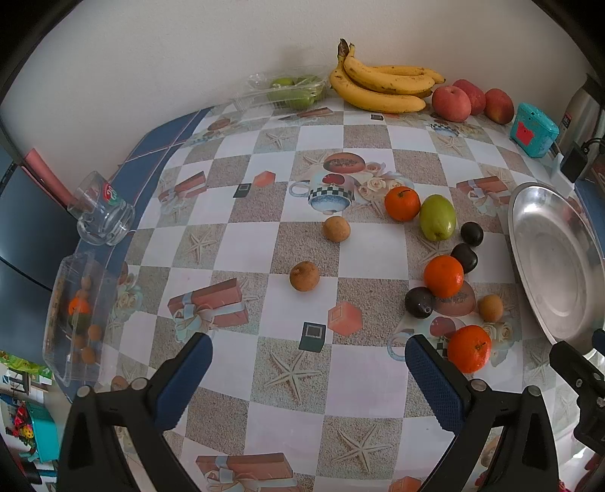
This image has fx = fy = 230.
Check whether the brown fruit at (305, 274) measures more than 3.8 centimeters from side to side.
nope

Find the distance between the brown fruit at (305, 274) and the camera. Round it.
roughly 20 centimeters

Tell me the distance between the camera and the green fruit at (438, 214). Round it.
roughly 19 centimeters

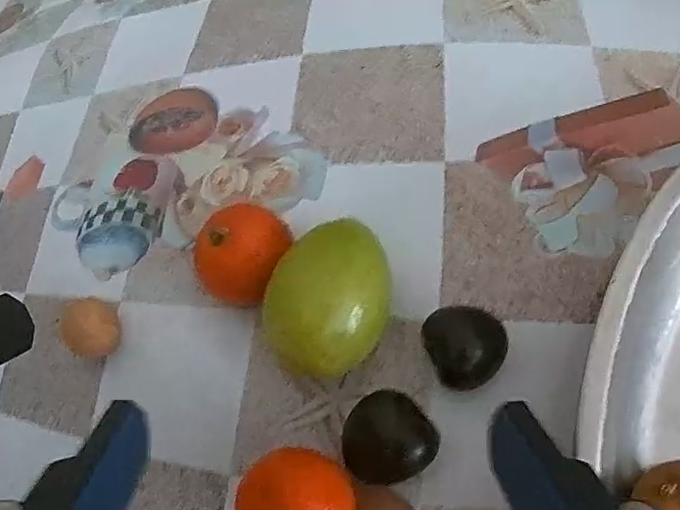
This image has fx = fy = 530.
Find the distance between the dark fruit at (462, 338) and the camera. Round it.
roughly 15 centimeters

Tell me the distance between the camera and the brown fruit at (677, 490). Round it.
roughly 11 centimeters

